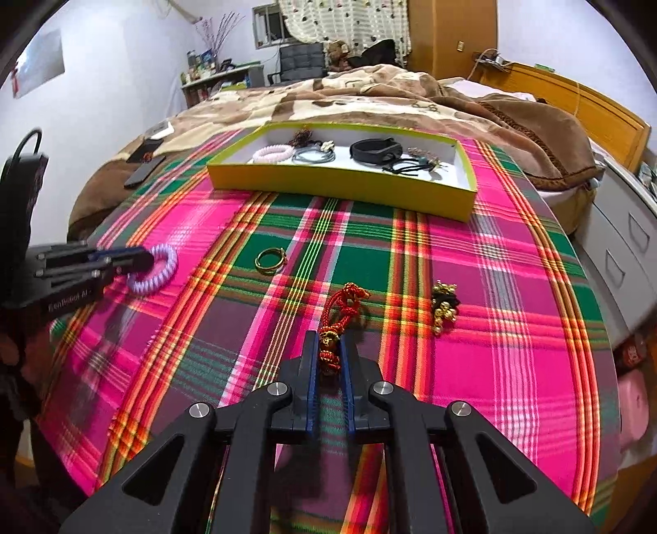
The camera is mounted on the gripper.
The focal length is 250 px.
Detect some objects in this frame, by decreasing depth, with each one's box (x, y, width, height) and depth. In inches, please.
- black smartphone: [124, 156, 41, 33]; 20.7 in
- pink spiral hair tie: [252, 145, 42, 18]; 12.6 in
- black smart band: [350, 138, 53, 28]; 10.2 in
- gold ring: [255, 247, 32, 29]; 7.3 in
- yellow shallow box: [207, 122, 270, 100]; 7.2 in

